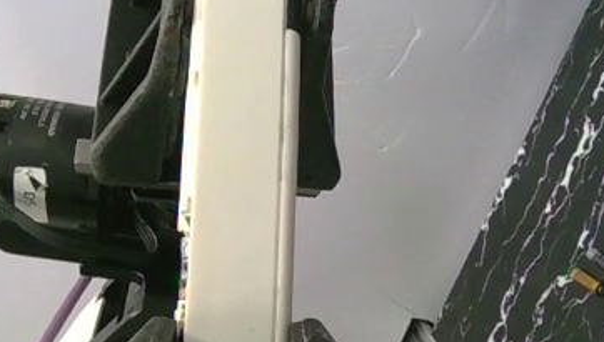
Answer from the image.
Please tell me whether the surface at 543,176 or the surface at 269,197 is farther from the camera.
Probably the surface at 543,176.
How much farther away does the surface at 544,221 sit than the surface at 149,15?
The gap is 17.0 inches.
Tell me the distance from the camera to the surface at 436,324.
Roughly 30.8 inches.
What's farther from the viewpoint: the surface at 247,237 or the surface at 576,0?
The more distant is the surface at 576,0.
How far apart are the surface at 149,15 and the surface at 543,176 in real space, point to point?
Around 21.1 inches.
